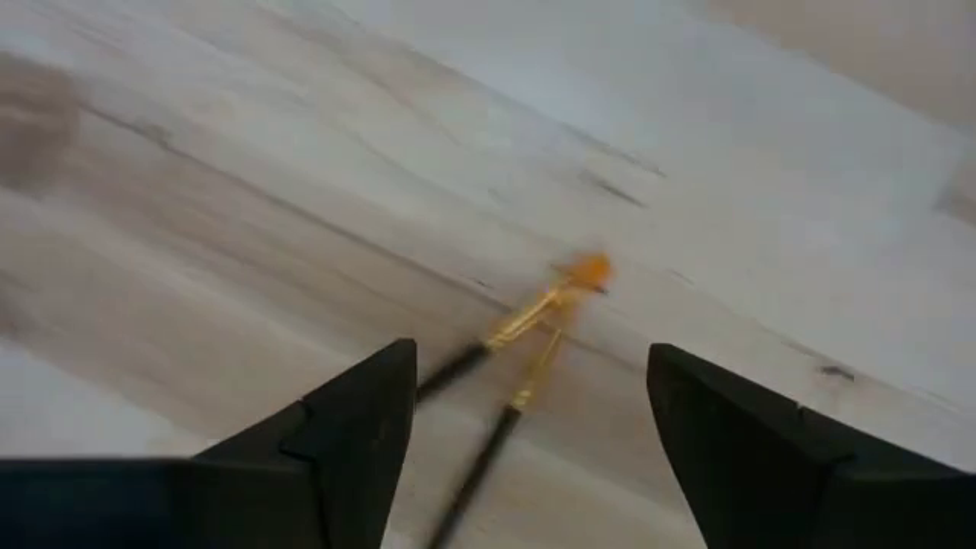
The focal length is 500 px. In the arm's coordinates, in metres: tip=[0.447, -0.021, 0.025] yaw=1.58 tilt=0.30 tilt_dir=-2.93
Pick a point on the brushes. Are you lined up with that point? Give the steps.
Brushes: at (525, 392)
Where the gripper would land: (532, 334)
Error right in the image ≈ -0.002 m
Error up in the image ≈ -0.017 m
Image right, in the arm's axes = (cos(yaw), sin(yaw)) = (cos(1.58), sin(1.58)) = (-0.009, 1.000)
Image up, in the arm's axes = (-sin(yaw), cos(yaw)) = (-1.000, -0.009)
Move = error right × image right + error up × image up = -0.002 × (-0.009, 1.000) + (-0.017) × (-1.000, -0.009) = (0.017, -0.002) m
New position = tip + move = (0.447, -0.021) + (0.017, -0.002) = (0.464, -0.023) m
Length of the move = √(0.017² + (-0.002)²) = 0.017 m
Lined up (within 0.02 m)? 0.017 < 0.02, so yes
